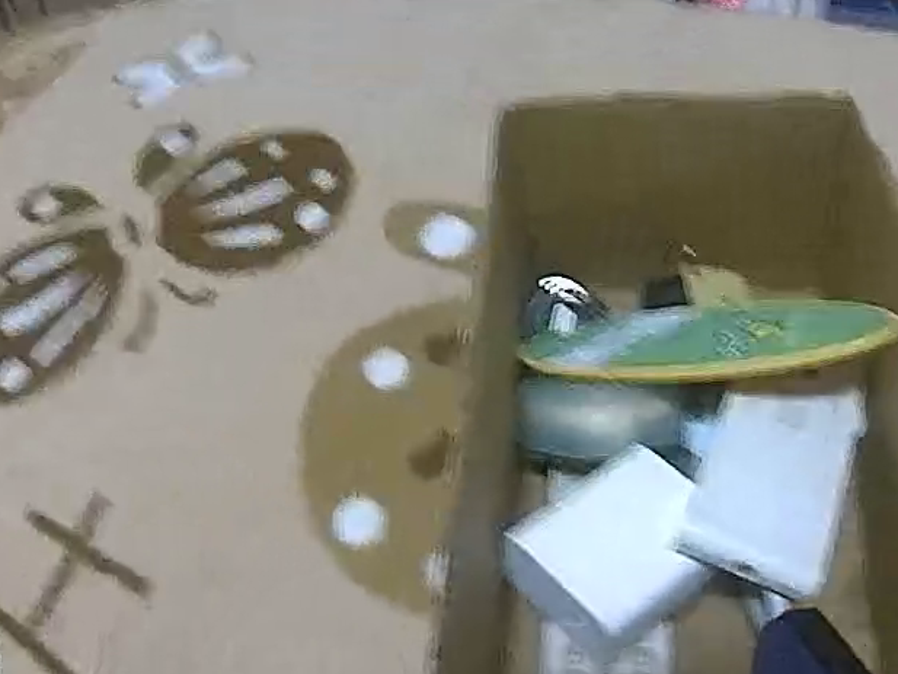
Query: Planning a pinch grasp on the white adapter block at 597,561: how wide is it, in inches?
Result: 2.4
